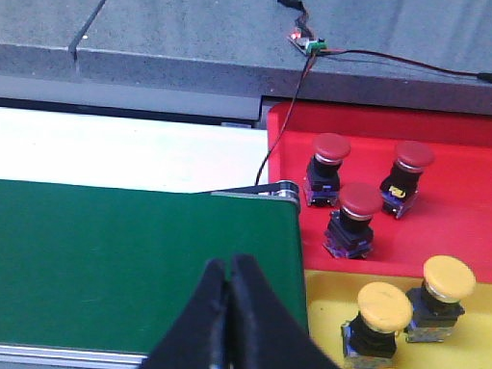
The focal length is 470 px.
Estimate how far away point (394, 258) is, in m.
0.457
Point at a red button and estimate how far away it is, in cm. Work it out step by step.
Location: (359, 197)
Edges: (340, 194), (381, 204)
Size in the image = √((381 − 340)² + (204 − 194)²) = 42 px
Actual size ≈ 3.5 cm
Depth = focal length × actual size ÷ size in the image = 470 × 3.5 ÷ 42 = 39.2 cm
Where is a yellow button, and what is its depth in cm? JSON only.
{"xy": [385, 306], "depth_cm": 33.3}
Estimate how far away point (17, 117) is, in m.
0.595
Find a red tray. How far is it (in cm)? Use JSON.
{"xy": [473, 214], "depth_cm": 51.0}
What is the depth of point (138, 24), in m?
0.595
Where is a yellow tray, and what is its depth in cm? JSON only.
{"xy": [483, 366], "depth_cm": 38.3}
